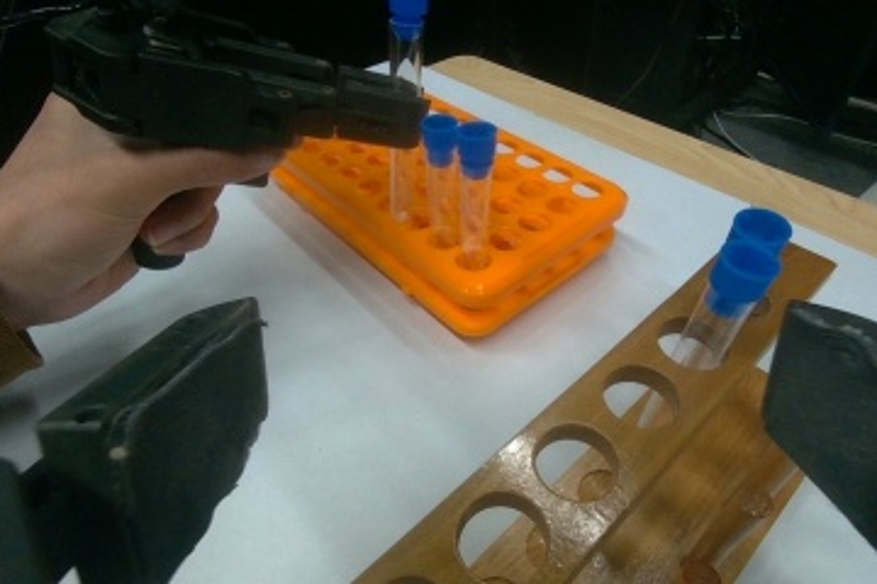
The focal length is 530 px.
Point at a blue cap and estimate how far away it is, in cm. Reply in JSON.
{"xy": [476, 132], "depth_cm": 21.6}
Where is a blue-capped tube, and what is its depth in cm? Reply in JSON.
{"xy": [746, 271], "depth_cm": 14.8}
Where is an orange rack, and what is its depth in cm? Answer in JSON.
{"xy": [556, 208], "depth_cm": 30.3}
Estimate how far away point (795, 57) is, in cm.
161.7
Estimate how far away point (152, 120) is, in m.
0.187
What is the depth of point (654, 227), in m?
0.355
